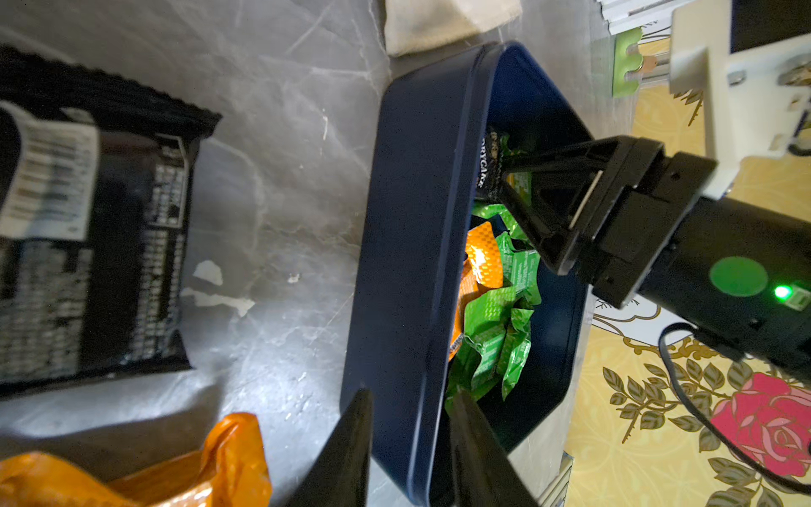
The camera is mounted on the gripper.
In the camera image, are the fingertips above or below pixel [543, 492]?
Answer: In the camera image, the fingertips are above pixel [543, 492].
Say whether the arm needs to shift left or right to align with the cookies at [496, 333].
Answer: Right, as far as I can tell.
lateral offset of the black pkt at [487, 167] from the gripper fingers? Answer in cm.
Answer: 4.9 cm right, approximately.
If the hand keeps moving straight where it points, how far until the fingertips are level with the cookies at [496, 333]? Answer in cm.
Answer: Still 8.7 cm.
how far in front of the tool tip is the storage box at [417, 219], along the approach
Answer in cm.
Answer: 4.5 cm in the pointing direction.
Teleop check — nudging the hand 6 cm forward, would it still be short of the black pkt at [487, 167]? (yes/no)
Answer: Yes.
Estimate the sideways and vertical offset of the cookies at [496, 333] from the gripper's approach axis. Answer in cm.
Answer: Go 6.1 cm right and 5.1 cm down.
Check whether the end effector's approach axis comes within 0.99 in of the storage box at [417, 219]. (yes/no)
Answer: No.
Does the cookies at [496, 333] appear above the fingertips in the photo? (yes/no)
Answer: Yes.
